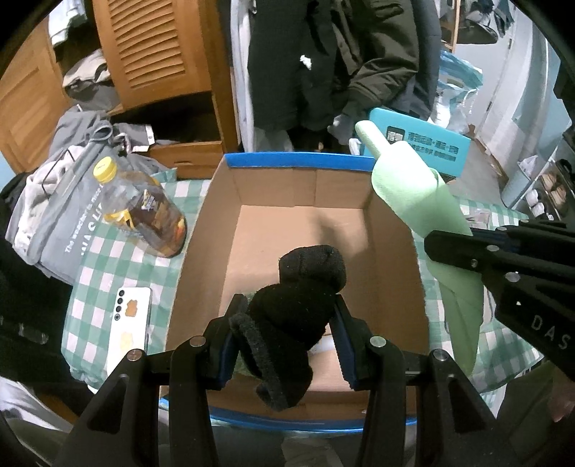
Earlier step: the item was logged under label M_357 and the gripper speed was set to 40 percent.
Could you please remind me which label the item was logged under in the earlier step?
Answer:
The item was logged under label M_357.
How far apart are the yellow cap at x=105, y=170 and the open cardboard box at x=309, y=201 in real space, point to point in centimeters?
Answer:
29.7cm
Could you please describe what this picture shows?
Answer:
The picture shows black gripper parts over an open brown box with blue edges on a green and white checked surface, with a clear bottle, a white handheld device and grey fabric to the left and dark clothes hanging behind.
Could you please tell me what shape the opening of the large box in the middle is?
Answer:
The opening of the box is roughly rectangular.
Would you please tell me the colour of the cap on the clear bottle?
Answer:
The cap on the bottle is yellow.
